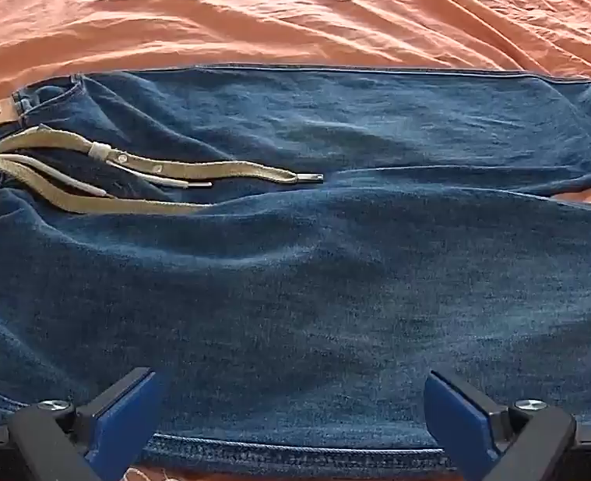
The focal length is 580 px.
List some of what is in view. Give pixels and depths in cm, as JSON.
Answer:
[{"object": "blue denim pants", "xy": [367, 296], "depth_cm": 39.2}]

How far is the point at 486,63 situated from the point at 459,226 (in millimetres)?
342

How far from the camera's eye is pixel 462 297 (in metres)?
0.399

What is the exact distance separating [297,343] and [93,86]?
1.195 ft

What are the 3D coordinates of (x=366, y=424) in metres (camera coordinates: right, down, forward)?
(0.041, 0.105, 0.318)

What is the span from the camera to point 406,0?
0.824 m

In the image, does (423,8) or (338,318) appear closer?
(338,318)

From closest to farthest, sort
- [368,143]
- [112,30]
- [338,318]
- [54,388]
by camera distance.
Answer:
[54,388] → [338,318] → [368,143] → [112,30]

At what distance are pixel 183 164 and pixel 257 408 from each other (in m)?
0.244

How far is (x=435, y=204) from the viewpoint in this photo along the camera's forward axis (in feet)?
1.448

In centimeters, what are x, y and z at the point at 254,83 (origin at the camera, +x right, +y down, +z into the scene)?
(-4.4, -16.9, 60.9)

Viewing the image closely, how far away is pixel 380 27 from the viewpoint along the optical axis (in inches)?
29.23

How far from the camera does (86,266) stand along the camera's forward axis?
13.93 inches

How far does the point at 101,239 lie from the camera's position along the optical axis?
0.400m

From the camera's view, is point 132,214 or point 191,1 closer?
point 132,214

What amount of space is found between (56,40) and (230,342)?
1.645ft

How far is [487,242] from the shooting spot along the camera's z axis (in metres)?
0.431

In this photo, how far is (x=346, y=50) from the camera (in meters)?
0.679
